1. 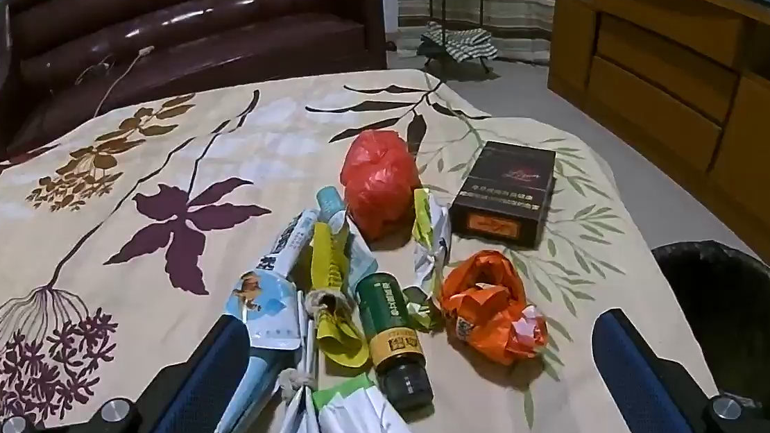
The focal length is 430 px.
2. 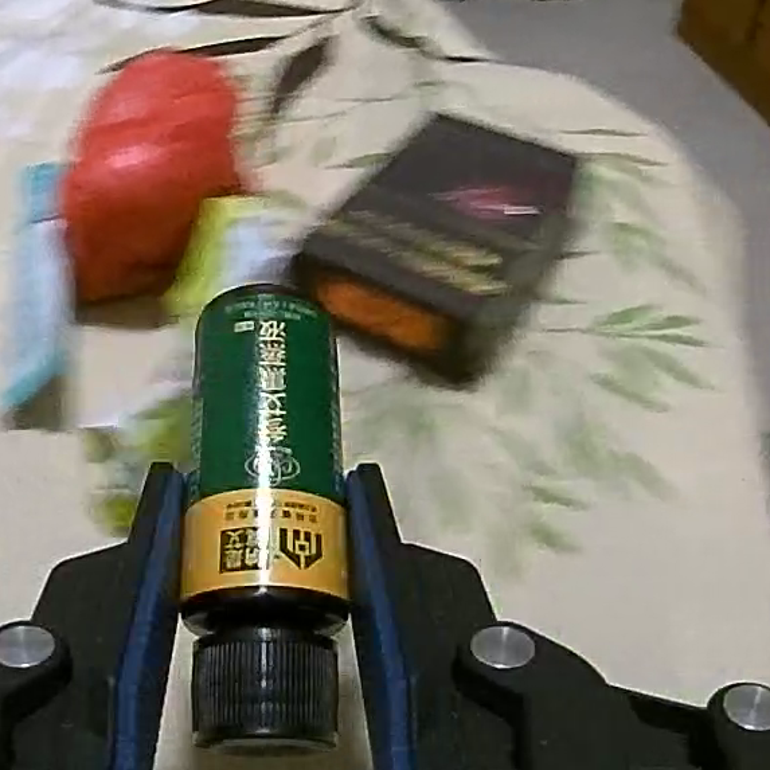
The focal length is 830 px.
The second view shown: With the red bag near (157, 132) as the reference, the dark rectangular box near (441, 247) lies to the right in the picture.
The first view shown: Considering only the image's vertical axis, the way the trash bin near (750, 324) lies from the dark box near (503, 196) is down.
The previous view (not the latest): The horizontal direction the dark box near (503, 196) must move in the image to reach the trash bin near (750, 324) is right.
